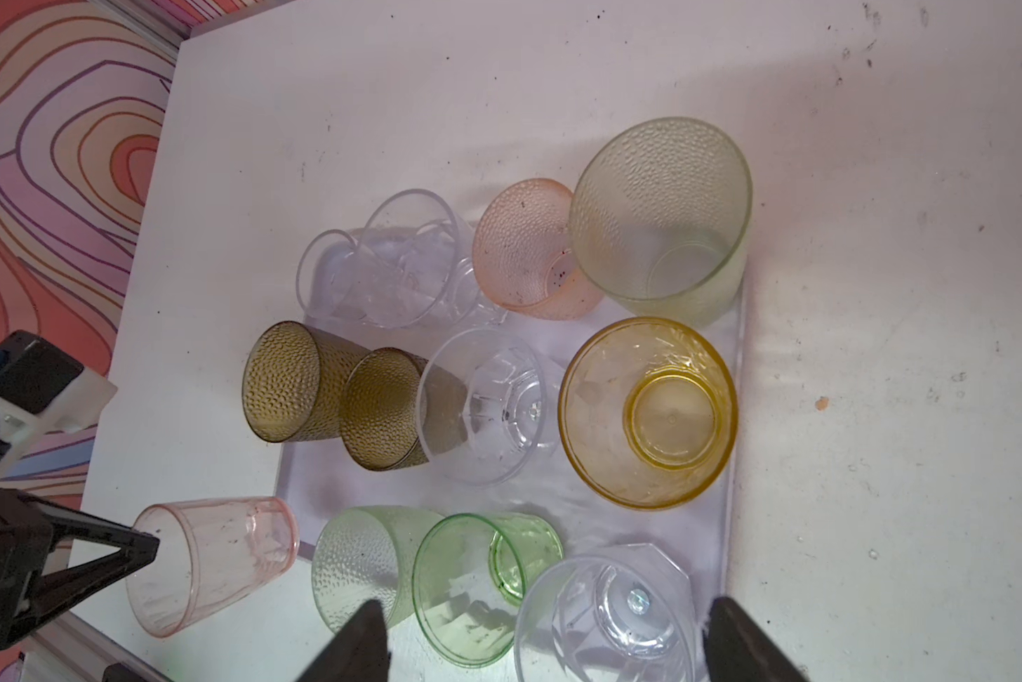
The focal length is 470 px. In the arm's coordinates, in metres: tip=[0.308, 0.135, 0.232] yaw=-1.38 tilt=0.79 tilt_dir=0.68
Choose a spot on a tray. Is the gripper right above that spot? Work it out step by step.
Tray: at (325, 484)
Where the gripper would land: (685, 517)
Error right in the picture ≈ -0.306 m
Error up in the picture ≈ 0.014 m
Picture right, in the arm's axes = (cos(yaw), sin(yaw)) = (cos(-1.38), sin(-1.38)) = (0.190, -0.982)
Picture up, in the arm's axes = (-sin(yaw), cos(yaw)) = (0.982, 0.190)
Move = error right × picture right + error up × picture up = -0.306 × (0.190, -0.982) + 0.014 × (0.982, 0.190) = (-0.044, 0.303) m
New position = tip + move = (0.308, 0.135) + (-0.044, 0.303) = (0.264, 0.438) m
Distance to move = √((-0.044)² + 0.303²) = 0.306 m
Lined up (within 0.02 m)? 0.306 ≥ 0.02, so no
